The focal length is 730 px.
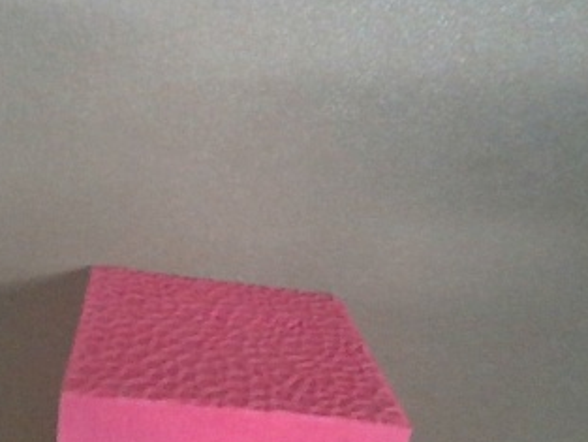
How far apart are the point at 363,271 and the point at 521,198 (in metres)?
0.041

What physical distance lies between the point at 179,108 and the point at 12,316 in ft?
0.203

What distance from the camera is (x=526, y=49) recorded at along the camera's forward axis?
0.550 feet

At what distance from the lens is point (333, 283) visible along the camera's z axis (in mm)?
175

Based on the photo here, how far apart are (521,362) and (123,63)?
0.123m

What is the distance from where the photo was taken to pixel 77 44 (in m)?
0.151

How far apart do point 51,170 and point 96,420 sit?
0.064 meters

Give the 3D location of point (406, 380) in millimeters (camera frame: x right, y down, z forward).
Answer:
(29, 41, 186)

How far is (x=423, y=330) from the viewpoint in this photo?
183 mm

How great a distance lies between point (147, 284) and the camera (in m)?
0.160

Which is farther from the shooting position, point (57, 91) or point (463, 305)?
point (463, 305)

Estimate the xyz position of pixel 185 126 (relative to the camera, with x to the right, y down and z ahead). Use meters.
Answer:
(-0.024, -0.020, 0.159)

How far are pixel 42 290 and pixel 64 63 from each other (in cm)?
5.1

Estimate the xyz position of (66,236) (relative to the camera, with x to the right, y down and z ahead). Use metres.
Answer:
(-0.051, 0.003, 0.161)

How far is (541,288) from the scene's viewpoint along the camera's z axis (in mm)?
185

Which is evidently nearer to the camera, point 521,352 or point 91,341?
point 91,341

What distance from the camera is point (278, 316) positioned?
0.517ft

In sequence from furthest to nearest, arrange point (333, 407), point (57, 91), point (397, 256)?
1. point (397, 256)
2. point (57, 91)
3. point (333, 407)

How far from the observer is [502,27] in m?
0.165

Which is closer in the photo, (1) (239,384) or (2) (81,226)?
(1) (239,384)

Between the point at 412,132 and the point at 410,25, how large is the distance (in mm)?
23

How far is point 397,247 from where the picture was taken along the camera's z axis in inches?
6.90

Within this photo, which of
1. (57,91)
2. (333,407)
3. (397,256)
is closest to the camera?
(333,407)
